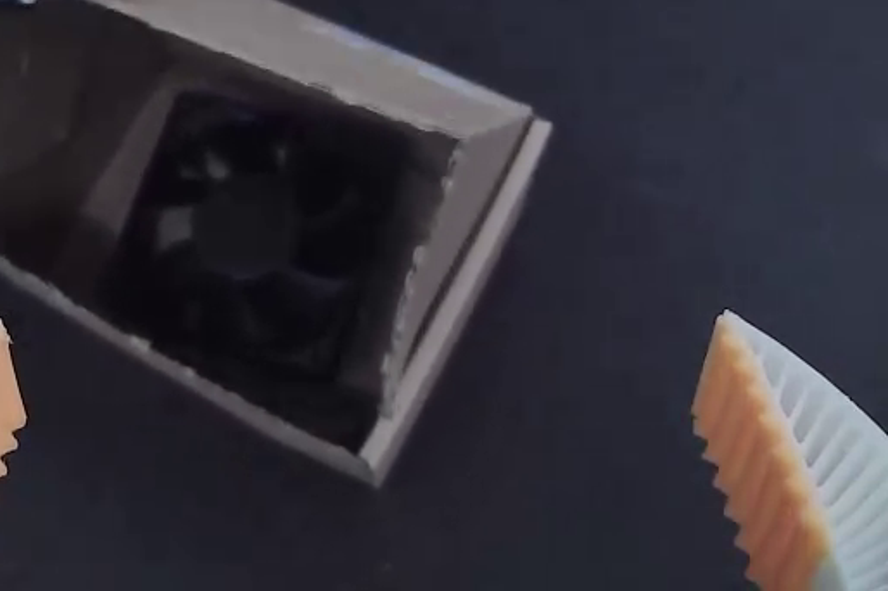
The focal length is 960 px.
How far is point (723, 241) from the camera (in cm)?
38.8
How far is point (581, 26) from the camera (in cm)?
43.2
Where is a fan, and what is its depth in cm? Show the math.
Pixel: (253, 228)
Edge pixels: (137, 206), (369, 260)
Apparent size = √((369 - 137)² + (260 - 206)²) = 238 px
Real size ≈ 9.7 cm
Distance from the camera = focal length × real size / apparent size = 960 × 9.7 / 238 = 39.1 cm
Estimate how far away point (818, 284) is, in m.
0.377
